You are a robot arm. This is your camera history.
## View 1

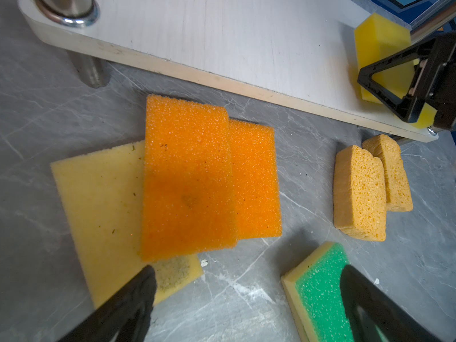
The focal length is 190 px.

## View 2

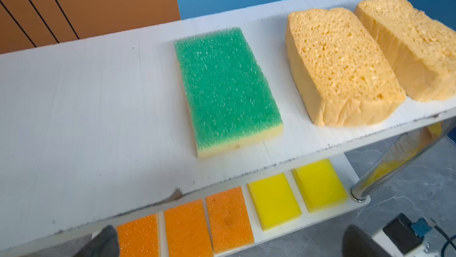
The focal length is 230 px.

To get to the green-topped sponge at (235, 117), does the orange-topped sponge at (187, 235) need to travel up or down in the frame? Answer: up
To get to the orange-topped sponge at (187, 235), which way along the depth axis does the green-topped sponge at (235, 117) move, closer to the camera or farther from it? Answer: farther
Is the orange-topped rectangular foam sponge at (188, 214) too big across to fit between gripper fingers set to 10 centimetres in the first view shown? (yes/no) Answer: no
